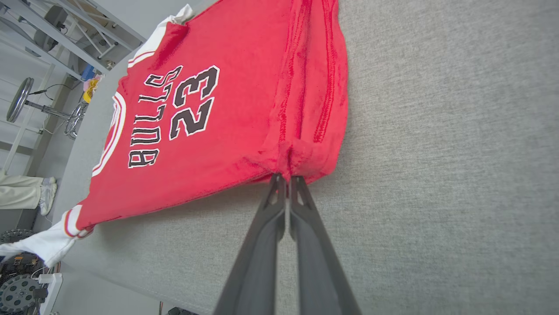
[request] Tell me whether the spot at pixel (491, 157) is closer to the camera than the spot at pixel (402, 28).
[reply] Yes.
[request] Which one is deeper in the image, the spot at pixel (41, 186) or the spot at pixel (429, 287)?
[reply] The spot at pixel (41, 186).
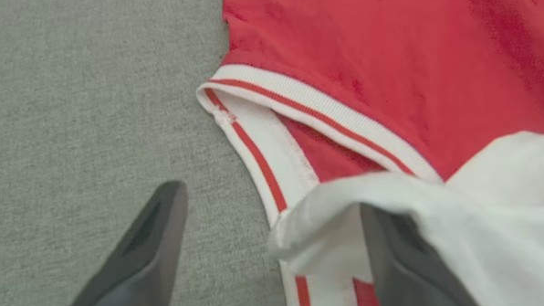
[request] Tell me whether the spot at pixel (154, 247) is closer to the camera than the spot at pixel (296, 118).
[reply] Yes.
[request] Which one is deeper in the image, the spot at pixel (412, 213) or the spot at pixel (453, 9)?
[reply] The spot at pixel (453, 9).
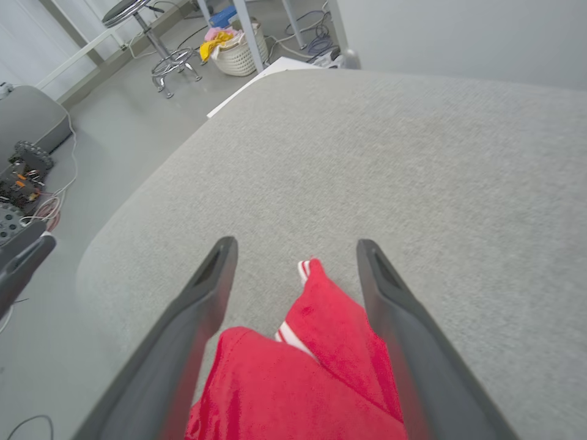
[request] Tell me whether the spot at pixel (246, 52) is closer to the camera than the spot at pixel (217, 316).
[reply] No.
[request] Which one is deeper in the image, the spot at pixel (549, 43) or the spot at pixel (112, 121)?
[reply] The spot at pixel (112, 121).
